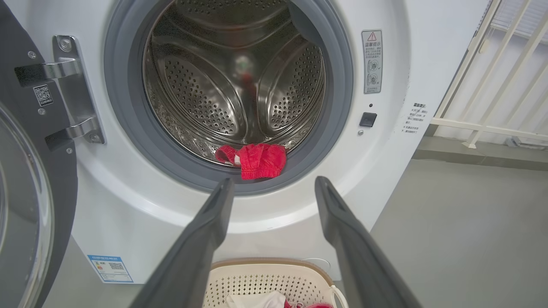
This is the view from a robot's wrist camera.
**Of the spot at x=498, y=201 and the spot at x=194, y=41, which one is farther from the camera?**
spot at x=498, y=201

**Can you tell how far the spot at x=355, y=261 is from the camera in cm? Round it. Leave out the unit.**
6

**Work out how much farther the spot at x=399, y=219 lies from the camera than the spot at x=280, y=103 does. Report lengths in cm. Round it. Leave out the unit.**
19

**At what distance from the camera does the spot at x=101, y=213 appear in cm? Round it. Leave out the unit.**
36

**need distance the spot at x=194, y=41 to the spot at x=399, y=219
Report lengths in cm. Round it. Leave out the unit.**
99

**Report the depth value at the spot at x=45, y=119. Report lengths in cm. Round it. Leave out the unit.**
22

